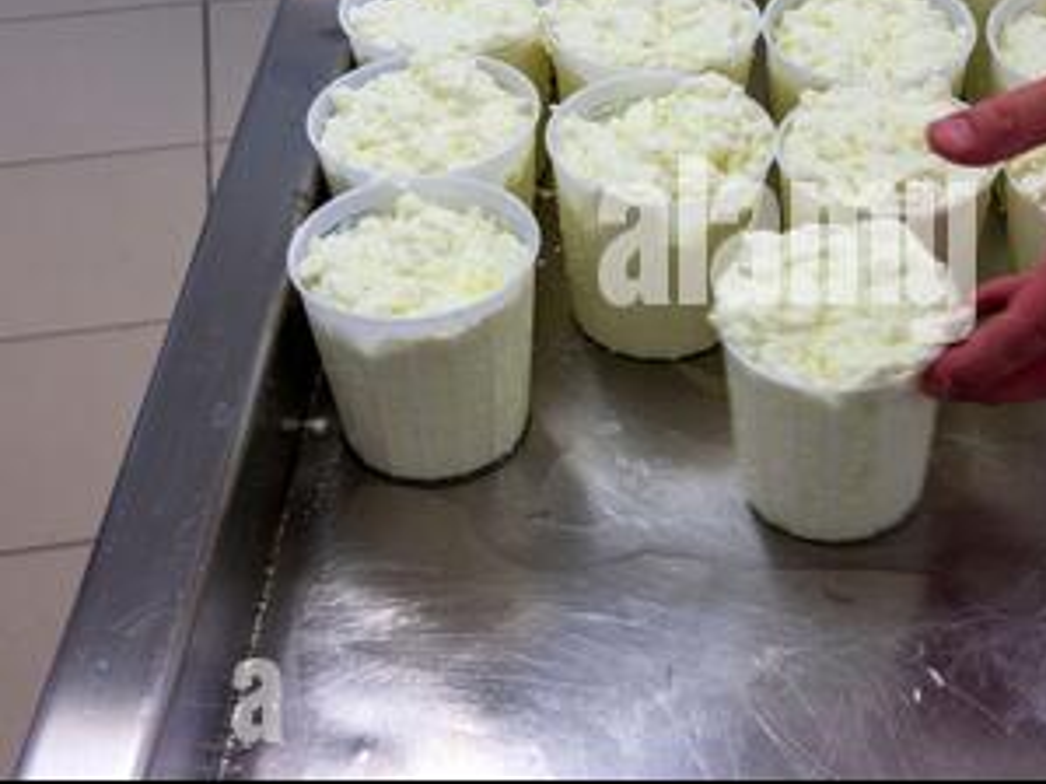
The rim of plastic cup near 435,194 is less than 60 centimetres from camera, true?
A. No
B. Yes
A
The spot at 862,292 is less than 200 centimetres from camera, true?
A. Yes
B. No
A
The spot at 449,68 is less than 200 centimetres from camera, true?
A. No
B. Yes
B
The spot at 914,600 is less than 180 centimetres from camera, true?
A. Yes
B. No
A
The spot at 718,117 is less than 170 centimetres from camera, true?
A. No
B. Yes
B
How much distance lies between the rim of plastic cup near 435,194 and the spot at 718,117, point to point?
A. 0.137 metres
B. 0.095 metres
A
